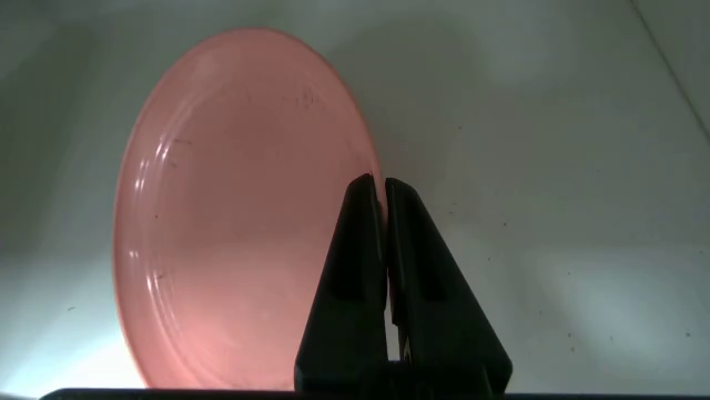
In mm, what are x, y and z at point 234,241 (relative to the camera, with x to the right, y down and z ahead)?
(-58, 21, 181)

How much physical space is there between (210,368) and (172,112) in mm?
126

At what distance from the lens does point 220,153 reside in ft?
0.583

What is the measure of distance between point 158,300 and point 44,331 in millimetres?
109

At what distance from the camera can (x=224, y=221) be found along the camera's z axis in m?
0.182

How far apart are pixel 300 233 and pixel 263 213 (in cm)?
2.2

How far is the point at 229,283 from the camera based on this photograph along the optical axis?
18.1 centimetres

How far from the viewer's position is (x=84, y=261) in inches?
10.07

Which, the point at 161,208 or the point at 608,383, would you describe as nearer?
the point at 608,383

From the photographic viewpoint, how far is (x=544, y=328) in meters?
0.143

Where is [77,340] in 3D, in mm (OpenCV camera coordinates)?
(-166, 85, 219)

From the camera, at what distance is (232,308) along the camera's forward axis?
17.9cm

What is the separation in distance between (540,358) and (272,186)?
5.18 inches

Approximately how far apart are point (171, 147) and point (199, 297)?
7.7cm

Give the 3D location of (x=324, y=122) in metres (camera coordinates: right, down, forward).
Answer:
(-0.011, -0.032, 0.152)

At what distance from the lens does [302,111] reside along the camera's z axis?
0.156 metres

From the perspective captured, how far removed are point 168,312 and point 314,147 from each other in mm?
116

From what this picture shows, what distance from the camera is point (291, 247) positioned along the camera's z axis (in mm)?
167

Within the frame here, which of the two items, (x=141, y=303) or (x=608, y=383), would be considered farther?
(x=141, y=303)

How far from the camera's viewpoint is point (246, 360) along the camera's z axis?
0.554ft

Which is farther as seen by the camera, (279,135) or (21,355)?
(21,355)
